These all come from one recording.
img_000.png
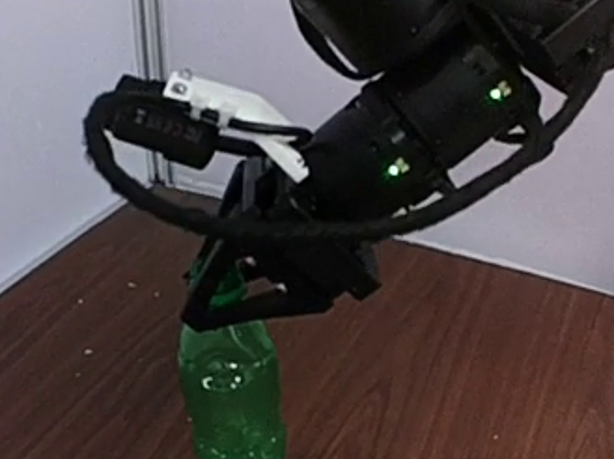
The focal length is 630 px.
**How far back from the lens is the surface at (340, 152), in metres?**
I'd estimate 0.283m.

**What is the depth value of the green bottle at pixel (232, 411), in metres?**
Around 0.358m.

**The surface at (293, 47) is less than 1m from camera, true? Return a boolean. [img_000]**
True

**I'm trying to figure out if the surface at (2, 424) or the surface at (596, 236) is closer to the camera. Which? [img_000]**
It's the surface at (2, 424).

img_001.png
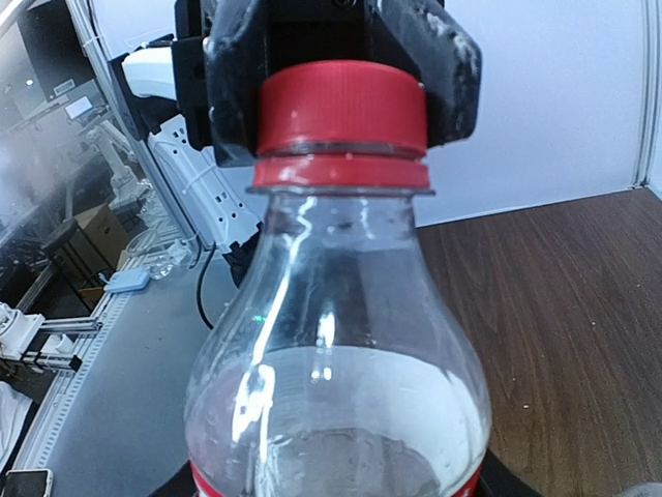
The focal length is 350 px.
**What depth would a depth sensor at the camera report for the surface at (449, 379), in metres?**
It's about 0.060m away.

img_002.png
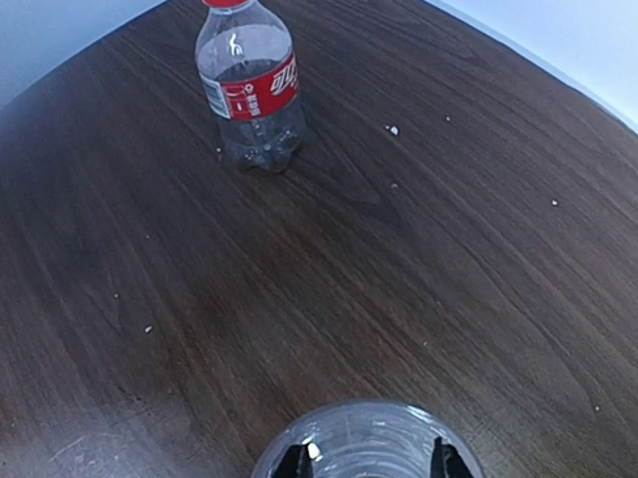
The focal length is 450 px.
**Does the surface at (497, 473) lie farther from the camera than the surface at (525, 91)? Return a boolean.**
False

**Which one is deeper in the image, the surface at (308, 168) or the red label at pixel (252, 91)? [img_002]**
It would be the surface at (308, 168).

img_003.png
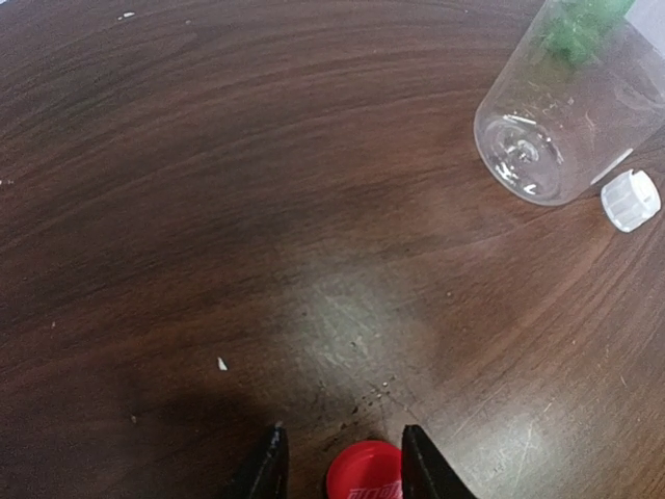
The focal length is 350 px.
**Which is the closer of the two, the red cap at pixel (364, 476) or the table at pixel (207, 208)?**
The red cap is closer to the camera.

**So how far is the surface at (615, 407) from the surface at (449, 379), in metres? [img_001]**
0.393m or so.

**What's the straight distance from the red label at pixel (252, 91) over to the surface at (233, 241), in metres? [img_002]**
Straight line: 0.106m.

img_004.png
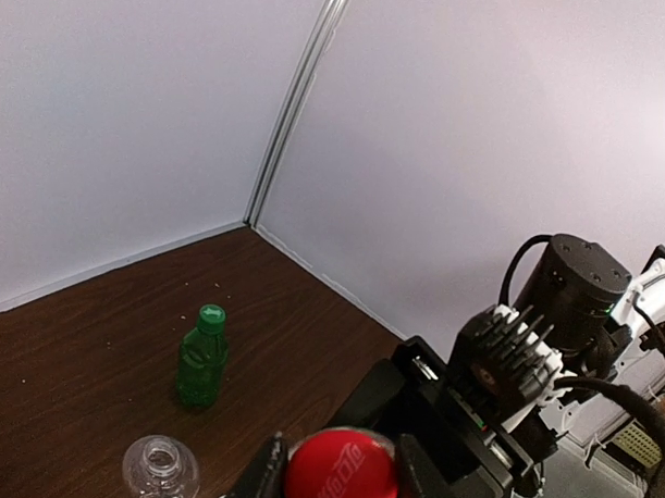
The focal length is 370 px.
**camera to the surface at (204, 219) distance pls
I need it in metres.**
Around 0.782m.

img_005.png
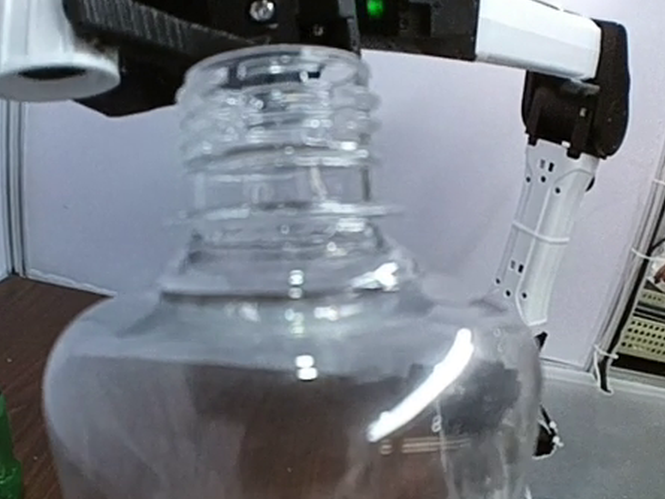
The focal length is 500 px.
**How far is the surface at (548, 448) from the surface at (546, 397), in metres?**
Around 0.126m, point to point.

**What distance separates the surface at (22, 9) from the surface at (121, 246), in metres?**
My estimate is 0.719m.

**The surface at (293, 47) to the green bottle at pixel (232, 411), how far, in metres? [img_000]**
Approximately 0.525m.

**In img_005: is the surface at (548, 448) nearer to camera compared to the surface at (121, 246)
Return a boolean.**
True

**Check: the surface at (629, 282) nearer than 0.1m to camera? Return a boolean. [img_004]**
False

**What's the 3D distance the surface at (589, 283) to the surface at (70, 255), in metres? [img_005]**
About 0.843m, straight-line.

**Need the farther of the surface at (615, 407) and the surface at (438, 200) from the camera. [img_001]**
The surface at (438, 200) lies farther out.

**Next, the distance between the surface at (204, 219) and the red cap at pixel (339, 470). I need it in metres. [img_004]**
Straight line: 0.770m.

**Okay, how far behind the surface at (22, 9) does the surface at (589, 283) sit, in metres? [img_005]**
About 0.610m.

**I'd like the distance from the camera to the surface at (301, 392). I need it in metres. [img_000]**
I'd estimate 0.523m.

